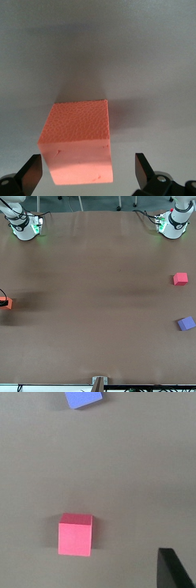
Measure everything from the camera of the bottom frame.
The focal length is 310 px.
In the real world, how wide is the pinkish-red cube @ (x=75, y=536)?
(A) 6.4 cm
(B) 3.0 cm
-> (A)
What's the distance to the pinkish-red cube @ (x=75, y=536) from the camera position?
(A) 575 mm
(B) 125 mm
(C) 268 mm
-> (A)
